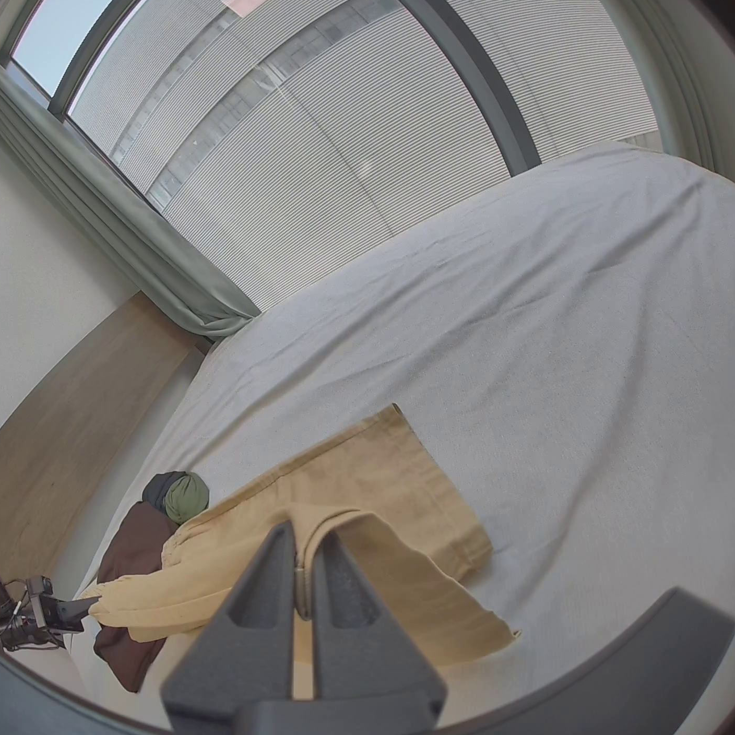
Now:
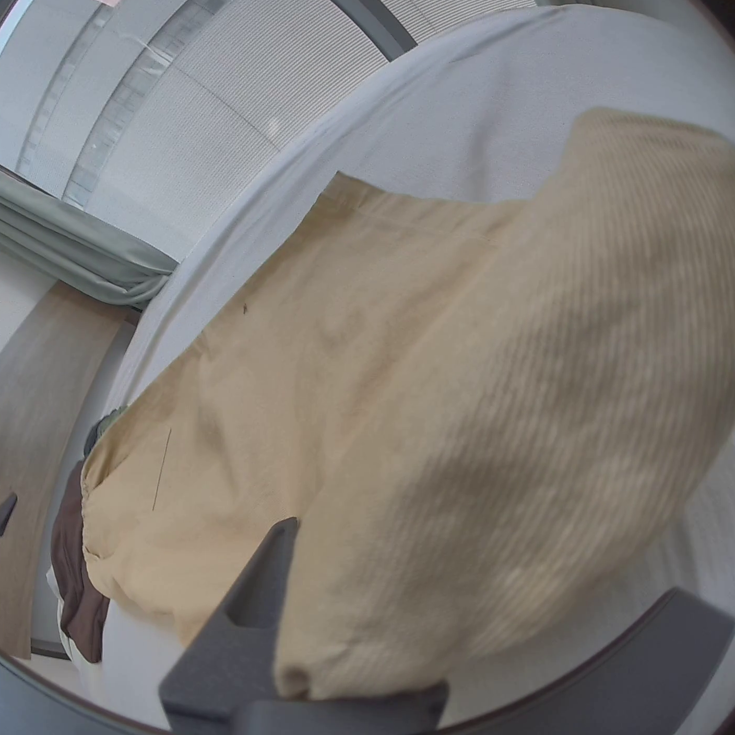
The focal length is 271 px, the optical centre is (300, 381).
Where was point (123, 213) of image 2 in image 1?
[218, 248]
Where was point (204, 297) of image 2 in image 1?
[303, 427]
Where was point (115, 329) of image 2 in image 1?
[184, 354]
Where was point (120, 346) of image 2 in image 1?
[185, 373]
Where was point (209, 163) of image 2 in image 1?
[313, 226]
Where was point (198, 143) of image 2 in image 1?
[306, 204]
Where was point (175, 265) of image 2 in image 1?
[254, 312]
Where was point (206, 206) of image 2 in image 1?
[299, 265]
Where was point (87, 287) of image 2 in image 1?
[167, 308]
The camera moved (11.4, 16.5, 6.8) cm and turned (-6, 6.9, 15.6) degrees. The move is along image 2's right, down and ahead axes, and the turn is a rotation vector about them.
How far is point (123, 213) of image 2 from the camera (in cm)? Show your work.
Same point in image 1: (218, 248)
Lens distortion: too large to triangulate
Estimated depth ≈ 97.4 cm
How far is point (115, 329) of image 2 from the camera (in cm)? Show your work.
Same point in image 1: (184, 354)
Lens distortion: too large to triangulate
Estimated depth ≈ 109.9 cm
